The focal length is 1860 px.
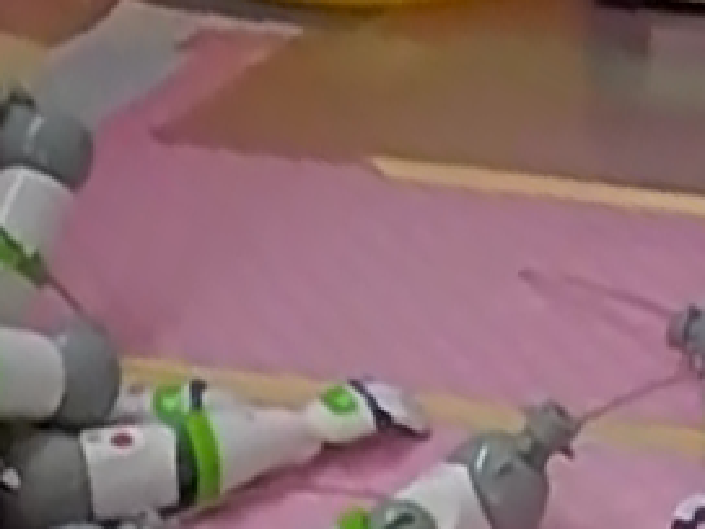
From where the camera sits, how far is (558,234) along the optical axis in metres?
0.81

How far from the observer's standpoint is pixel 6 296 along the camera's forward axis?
70.1 centimetres

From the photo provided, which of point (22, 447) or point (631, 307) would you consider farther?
point (631, 307)

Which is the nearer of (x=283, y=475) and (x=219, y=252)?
(x=283, y=475)

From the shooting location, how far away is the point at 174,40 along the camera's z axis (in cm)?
111.4

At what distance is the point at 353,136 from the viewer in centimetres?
107.8

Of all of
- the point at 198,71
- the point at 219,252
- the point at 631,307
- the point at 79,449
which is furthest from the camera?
the point at 198,71

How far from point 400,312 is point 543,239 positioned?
7.7 cm

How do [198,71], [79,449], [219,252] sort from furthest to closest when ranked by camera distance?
[198,71] > [219,252] > [79,449]

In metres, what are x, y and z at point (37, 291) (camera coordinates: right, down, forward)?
(-0.116, 0.010, 0.702)

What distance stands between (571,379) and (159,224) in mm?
204

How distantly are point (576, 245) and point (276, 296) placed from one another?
5.13 inches

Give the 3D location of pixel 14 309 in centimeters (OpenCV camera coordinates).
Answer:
(-12.4, 1.7, 70.3)

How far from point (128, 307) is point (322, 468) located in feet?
0.51

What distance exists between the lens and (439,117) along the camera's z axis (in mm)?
1075

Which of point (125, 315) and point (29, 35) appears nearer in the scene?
point (125, 315)

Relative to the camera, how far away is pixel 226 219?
83.7 cm

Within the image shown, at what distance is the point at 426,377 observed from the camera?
743 millimetres

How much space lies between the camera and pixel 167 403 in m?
0.67

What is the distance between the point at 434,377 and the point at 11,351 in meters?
0.18

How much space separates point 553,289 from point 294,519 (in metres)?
0.20

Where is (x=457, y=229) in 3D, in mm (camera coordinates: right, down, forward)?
(47, -16, 834)

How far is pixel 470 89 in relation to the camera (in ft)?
3.56
